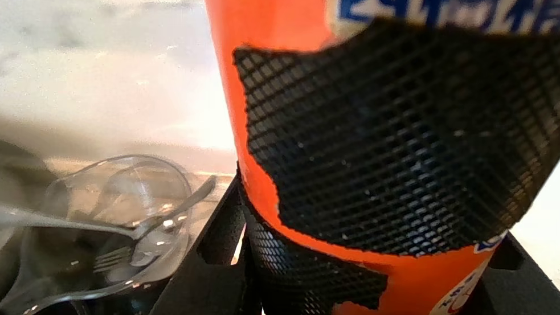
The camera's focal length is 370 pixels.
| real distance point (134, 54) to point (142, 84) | 3.5 centimeters |
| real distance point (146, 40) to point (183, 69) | 4.1 centimeters |
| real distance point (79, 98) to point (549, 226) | 59.4 centimeters |
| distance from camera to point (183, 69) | 37.9 centimeters |
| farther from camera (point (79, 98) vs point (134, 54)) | point (79, 98) |
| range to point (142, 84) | 40.2 centimeters |
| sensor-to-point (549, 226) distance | 44.5 centimeters |
